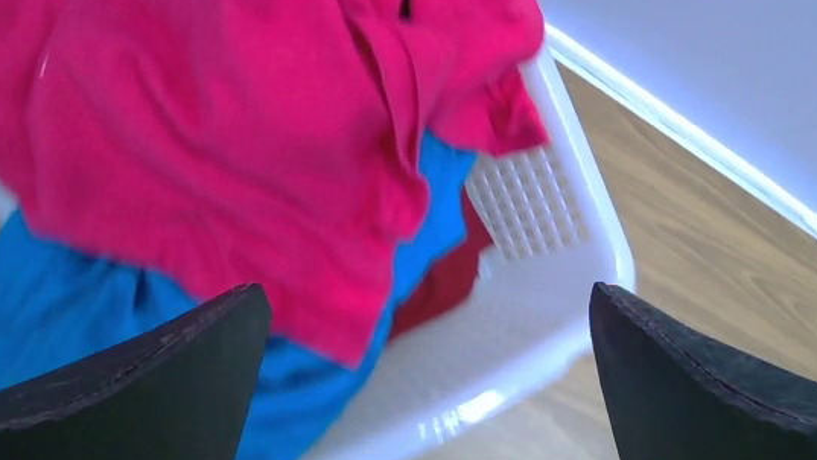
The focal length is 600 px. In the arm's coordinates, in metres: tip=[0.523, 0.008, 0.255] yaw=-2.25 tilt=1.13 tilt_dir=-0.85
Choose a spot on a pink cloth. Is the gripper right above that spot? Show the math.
Pink cloth: pixel (201, 93)
Where the gripper would land: (343, 323)
Gap right in the image ≈ -0.063 m
Gap up in the image ≈ 0.078 m
Image right, in the arm's axes = (cos(yaw), sin(yaw)) = (cos(-2.25), sin(-2.25)) = (-0.628, -0.778)
Image up, in the arm's axes = (-sin(yaw), cos(yaw)) = (0.778, -0.628)
Move = gap right * image right + gap up * image up = -0.063 * (-0.628, -0.778) + 0.078 * (0.778, -0.628) = (0.100, 0.000) m
Goal = tip + move = (0.523, 0.008) + (0.100, 0.000) = (0.623, 0.008) m
Length of the move = sqrt(0.100^2 + 0.000^2) = 0.100 m
Lined up (within 0.02 m)? 0.100 >= 0.02, so no
